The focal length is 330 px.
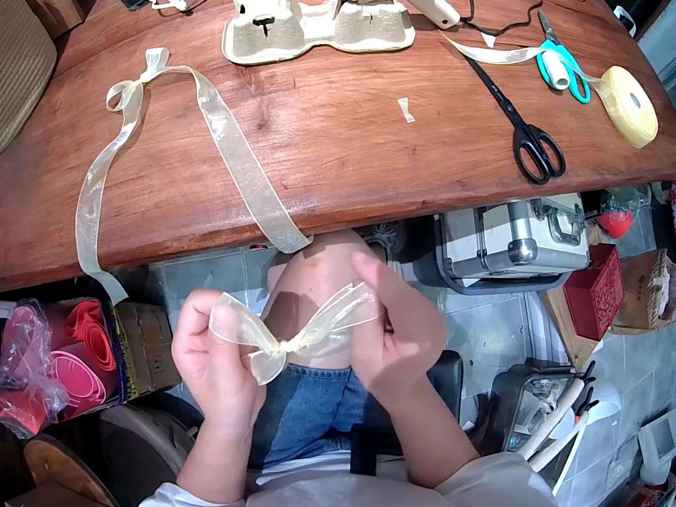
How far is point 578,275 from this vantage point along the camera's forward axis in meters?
0.764

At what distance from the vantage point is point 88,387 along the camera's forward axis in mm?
614

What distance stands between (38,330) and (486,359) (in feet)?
4.550

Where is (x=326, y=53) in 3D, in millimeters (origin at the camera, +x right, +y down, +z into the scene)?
(-9, -213, 299)

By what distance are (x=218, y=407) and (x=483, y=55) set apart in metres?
0.439

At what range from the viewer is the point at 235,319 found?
7.53 inches

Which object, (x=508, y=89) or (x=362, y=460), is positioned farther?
(x=362, y=460)

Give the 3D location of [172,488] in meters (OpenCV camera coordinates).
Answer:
(-0.189, 0.284, 0.273)

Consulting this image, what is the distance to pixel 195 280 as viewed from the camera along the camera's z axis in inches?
39.64

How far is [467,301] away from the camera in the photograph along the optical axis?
102.9 cm

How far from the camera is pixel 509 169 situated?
0.283m

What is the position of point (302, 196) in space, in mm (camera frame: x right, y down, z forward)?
(-30, -49, 272)

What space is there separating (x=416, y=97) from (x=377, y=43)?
7.7 cm

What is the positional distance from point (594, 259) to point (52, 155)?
1.248 metres

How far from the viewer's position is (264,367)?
8.50 inches

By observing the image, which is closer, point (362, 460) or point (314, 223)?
point (314, 223)

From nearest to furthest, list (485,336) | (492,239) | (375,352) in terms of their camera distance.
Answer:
(375,352), (492,239), (485,336)

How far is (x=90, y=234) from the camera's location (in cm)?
26.6

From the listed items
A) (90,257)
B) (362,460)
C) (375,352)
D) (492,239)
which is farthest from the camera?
(492,239)

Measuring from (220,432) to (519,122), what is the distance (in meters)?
0.403

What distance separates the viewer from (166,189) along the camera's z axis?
276 mm

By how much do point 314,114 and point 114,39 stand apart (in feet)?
1.218
